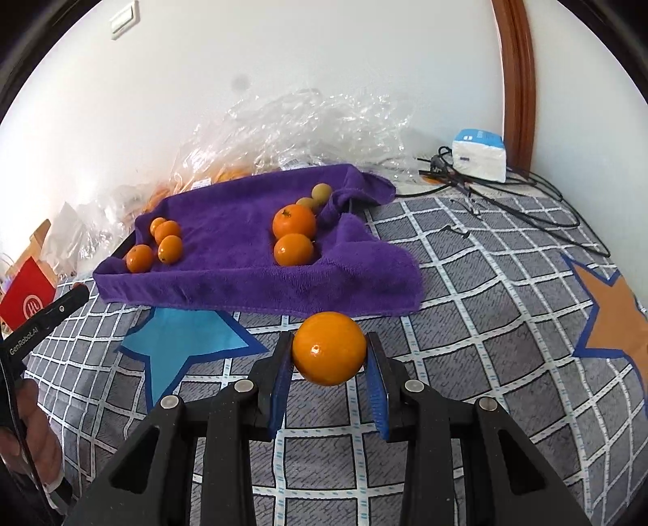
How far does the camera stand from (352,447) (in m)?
0.109

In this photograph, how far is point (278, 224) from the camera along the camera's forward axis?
221mm

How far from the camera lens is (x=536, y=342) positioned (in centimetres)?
11.3

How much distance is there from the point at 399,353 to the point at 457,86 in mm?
508

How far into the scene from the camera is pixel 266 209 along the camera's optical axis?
0.307m

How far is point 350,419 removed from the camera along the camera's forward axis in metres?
0.121

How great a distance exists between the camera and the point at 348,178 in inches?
10.69

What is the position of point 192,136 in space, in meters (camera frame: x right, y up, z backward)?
(-0.247, 0.253, -0.355)

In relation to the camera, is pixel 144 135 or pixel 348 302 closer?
pixel 348 302

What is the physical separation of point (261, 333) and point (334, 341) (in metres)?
0.093

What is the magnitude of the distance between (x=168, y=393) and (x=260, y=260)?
144 millimetres

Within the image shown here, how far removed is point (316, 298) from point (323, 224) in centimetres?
9.7

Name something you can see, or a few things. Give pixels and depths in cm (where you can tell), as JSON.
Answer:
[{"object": "red box", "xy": [26, 299]}, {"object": "purple towel", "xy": [227, 246], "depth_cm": 25.8}]

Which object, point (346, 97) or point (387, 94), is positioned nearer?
point (346, 97)

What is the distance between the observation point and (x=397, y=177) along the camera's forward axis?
0.320 meters

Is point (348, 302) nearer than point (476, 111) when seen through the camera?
Yes

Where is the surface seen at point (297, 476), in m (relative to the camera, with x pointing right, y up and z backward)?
(-0.016, -0.105, -0.099)

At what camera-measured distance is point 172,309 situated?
0.206 m
